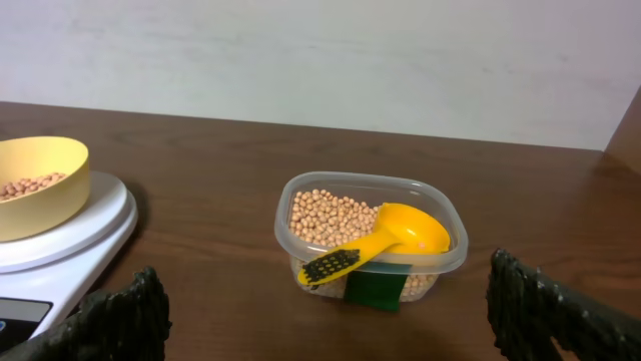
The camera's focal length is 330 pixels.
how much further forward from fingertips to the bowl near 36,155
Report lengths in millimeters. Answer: 228 mm
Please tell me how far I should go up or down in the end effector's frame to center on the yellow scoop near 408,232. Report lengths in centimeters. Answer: down 9.6 cm
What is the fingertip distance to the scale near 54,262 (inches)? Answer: 11.3 in
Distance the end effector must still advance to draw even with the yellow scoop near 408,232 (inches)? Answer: 7.0 in
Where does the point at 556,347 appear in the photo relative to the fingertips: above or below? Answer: below
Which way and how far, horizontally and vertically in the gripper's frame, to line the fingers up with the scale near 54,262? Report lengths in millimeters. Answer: left 223 mm, then down 106 mm
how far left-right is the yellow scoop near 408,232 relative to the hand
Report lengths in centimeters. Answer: right 8.1 cm
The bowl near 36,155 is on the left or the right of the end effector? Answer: left
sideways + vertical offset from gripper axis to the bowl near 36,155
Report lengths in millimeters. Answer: left 282 mm, then down 42 mm
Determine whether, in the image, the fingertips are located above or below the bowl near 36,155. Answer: below
